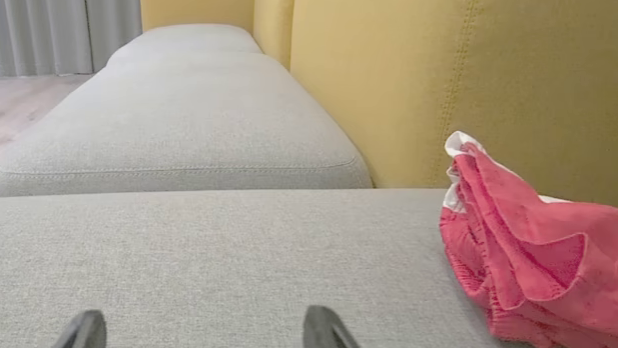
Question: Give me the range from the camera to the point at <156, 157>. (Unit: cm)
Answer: ~68.1 cm

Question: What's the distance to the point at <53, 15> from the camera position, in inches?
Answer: ~139.0 in

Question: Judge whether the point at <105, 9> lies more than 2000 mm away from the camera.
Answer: yep

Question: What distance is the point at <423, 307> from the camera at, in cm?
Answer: ~30.1 cm

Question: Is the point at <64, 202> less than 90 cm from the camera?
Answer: yep

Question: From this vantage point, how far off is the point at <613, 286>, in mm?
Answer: ~248 mm

